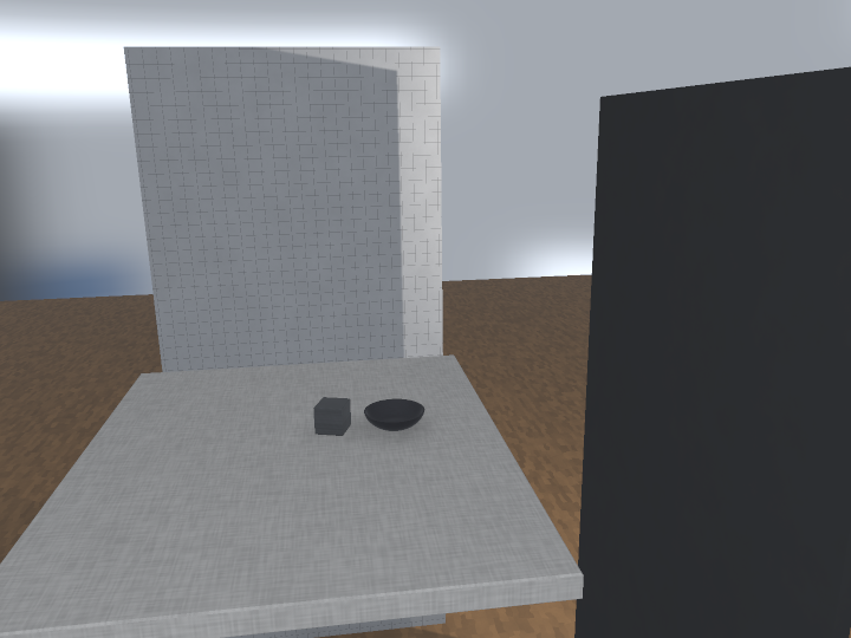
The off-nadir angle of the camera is 75°.
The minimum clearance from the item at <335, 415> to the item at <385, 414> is 2.0 centimetres.
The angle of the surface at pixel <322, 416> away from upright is 0°.
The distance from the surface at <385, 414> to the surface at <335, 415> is 9.4 centimetres.
